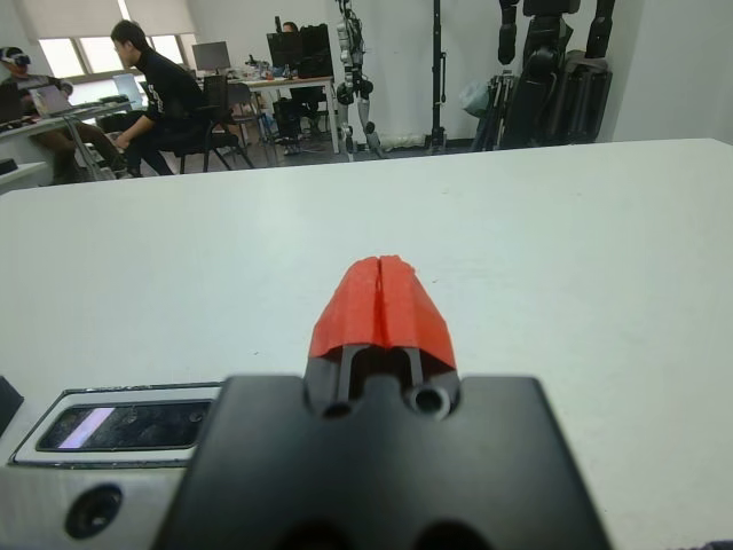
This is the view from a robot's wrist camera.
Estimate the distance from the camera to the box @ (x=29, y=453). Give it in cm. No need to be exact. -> It's roughly 16cm from the lens.
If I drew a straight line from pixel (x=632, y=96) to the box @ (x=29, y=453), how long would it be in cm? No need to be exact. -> 224cm
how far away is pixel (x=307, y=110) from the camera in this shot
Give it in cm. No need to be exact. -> I'd say 296cm.
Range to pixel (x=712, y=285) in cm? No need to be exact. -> Its depth is about 25cm.
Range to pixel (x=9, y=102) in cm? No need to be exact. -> The camera is 171cm from pixel (x=9, y=102).
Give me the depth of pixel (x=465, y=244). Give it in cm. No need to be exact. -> I'd say 34cm.
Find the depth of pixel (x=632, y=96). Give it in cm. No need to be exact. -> The camera is 160cm from pixel (x=632, y=96).
